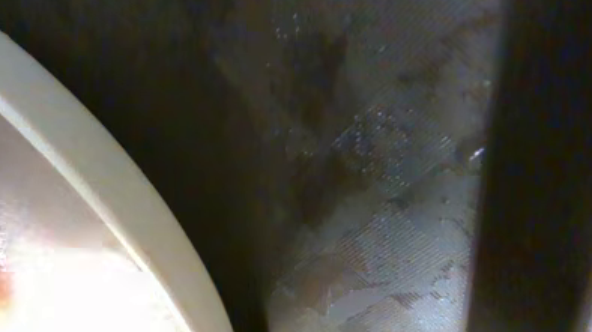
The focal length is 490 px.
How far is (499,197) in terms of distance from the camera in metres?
0.069

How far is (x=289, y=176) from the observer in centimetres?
7.5

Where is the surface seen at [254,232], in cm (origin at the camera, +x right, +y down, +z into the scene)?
(-0.7, 1.1, 8.1)

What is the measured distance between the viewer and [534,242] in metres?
0.070

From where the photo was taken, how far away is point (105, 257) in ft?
0.280

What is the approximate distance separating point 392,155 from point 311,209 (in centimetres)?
1.5

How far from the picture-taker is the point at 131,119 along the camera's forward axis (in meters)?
0.076

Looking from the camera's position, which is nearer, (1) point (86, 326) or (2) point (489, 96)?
(2) point (489, 96)

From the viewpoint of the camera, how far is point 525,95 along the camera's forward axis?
62mm

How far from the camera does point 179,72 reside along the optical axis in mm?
71

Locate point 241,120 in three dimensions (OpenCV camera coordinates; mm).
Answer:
(-8, -7, 73)

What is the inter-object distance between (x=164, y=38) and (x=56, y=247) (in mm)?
46

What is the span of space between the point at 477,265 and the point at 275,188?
0.032m

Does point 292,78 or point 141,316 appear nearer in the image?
point 292,78

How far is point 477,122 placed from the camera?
0.216 ft

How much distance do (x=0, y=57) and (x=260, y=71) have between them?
37 millimetres

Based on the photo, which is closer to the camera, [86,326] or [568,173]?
[568,173]

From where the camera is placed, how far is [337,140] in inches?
2.79

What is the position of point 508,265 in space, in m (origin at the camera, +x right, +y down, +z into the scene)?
(0.030, 0.014, 0.072)

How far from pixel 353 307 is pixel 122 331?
1.85 inches

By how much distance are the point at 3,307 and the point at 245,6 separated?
8.1 centimetres
